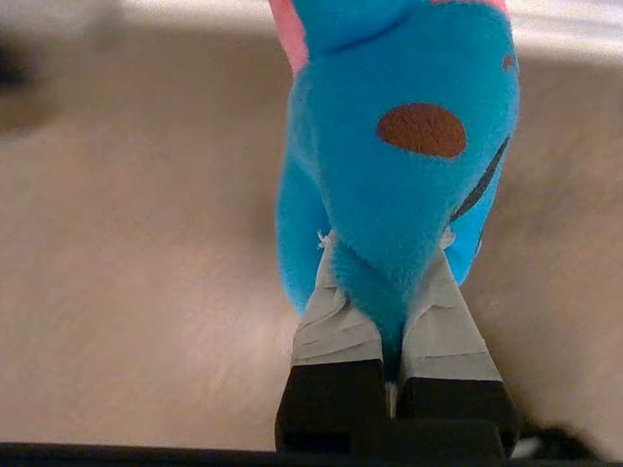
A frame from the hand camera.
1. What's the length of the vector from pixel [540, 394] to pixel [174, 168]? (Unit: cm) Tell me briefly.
approx 80.0 cm
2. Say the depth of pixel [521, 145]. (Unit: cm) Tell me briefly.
It's 64.5 cm away.
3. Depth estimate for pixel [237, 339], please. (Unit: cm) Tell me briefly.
Roughly 65.6 cm from the viewpoint.
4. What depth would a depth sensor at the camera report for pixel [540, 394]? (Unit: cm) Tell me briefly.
Around 81.3 cm.
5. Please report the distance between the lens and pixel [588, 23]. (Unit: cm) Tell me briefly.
It's about 53.3 cm away.
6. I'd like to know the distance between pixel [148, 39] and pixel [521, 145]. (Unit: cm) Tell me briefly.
approx 54.9 cm
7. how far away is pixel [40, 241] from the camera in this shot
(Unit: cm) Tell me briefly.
Looks like 56.4 cm.
